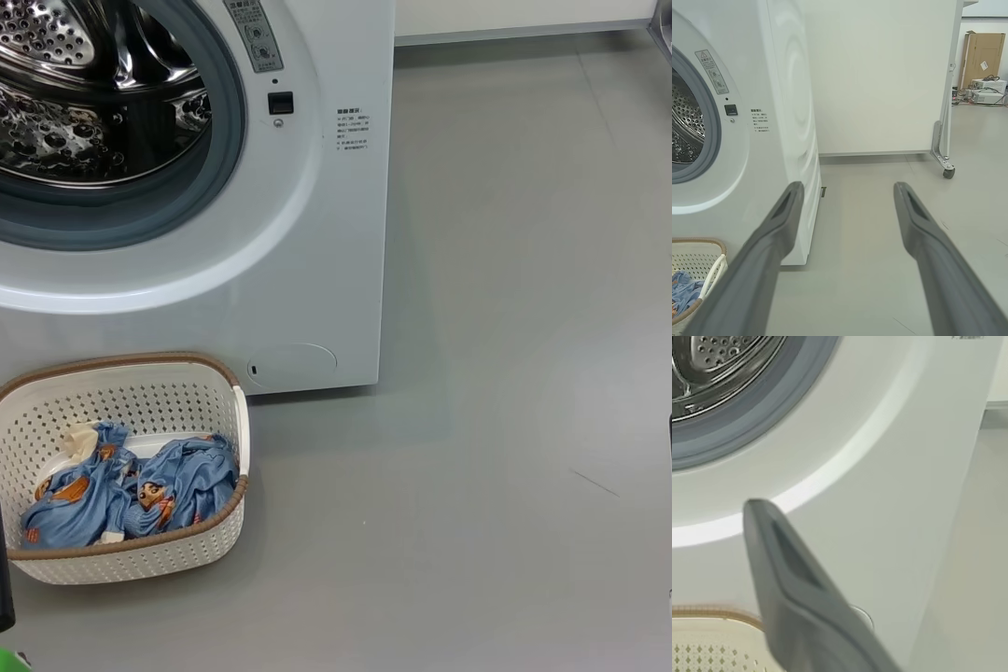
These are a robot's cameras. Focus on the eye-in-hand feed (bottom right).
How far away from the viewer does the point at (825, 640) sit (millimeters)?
~85 millimeters.
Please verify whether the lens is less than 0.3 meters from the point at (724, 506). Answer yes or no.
No.
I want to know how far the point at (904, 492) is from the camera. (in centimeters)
~58.4 centimeters.
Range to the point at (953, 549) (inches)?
~40.2 inches.
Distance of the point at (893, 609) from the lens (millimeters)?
~674 millimeters.
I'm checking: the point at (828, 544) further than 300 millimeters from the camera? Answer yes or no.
Yes.
